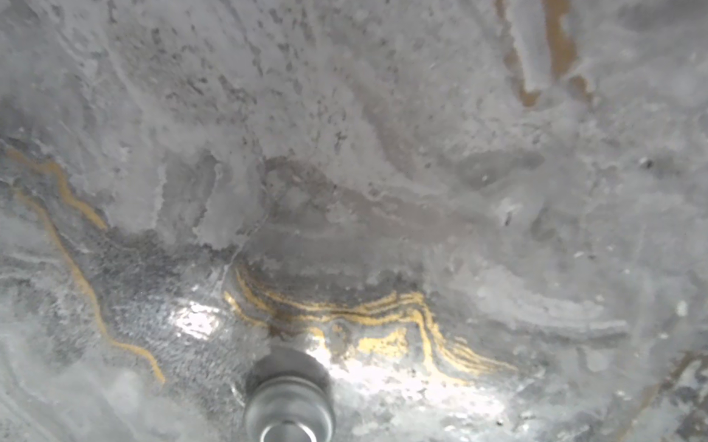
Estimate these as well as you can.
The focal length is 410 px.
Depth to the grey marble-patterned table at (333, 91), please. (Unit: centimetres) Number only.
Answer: 9.1
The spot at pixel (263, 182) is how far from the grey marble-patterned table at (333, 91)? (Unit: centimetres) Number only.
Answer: 2.5
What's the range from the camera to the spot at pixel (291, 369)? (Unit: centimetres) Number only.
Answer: 11.1
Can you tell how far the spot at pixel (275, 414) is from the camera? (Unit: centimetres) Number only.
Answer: 10.4
